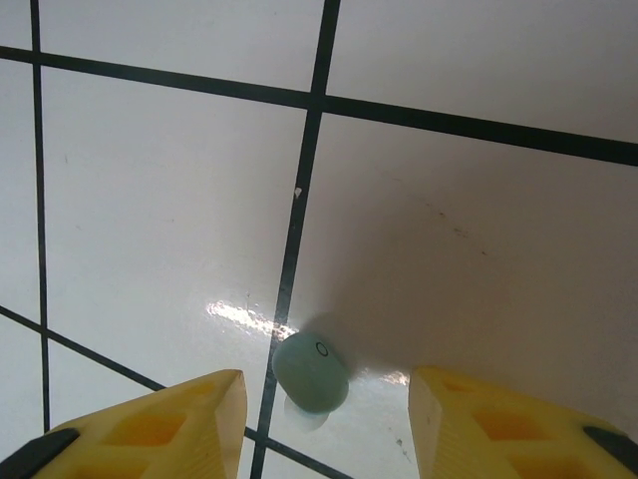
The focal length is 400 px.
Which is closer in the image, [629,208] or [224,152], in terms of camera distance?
[629,208]

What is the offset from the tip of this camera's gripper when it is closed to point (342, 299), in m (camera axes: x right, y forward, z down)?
(0.004, 0.008, -0.020)

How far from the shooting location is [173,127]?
11.1 cm

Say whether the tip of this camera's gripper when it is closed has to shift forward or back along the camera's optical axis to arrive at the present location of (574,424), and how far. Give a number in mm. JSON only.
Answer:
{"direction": "back", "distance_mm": 30}

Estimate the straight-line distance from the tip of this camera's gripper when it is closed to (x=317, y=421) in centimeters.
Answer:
2.4

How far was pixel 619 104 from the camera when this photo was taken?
0.235 ft

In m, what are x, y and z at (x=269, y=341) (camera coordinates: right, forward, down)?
(-0.014, 0.113, 0.028)

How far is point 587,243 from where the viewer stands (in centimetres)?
7.8

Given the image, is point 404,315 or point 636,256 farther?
point 404,315

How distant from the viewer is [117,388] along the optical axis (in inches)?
5.66

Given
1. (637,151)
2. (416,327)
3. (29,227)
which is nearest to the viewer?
(637,151)

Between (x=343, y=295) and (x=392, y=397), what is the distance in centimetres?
2.9

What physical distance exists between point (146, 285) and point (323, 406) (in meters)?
0.071

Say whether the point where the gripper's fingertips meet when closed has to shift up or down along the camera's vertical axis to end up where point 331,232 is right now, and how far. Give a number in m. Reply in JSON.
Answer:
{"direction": "up", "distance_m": 0.037}

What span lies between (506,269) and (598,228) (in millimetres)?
19

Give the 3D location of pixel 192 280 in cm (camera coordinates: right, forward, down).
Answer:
(-3.8, 11.9, 1.1)

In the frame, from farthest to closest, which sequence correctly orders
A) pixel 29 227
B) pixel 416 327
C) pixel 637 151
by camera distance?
1. pixel 29 227
2. pixel 416 327
3. pixel 637 151

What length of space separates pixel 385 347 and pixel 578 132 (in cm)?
6.3

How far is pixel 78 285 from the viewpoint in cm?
14.0

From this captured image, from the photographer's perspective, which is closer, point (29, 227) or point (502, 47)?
point (502, 47)

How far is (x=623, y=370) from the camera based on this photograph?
8.0 cm

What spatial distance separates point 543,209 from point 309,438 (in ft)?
0.288

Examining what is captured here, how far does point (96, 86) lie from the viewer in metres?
0.119

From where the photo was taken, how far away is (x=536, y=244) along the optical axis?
0.267 feet

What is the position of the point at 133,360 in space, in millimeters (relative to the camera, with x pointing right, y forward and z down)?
(-65, 137, 41)

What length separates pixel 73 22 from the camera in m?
0.117
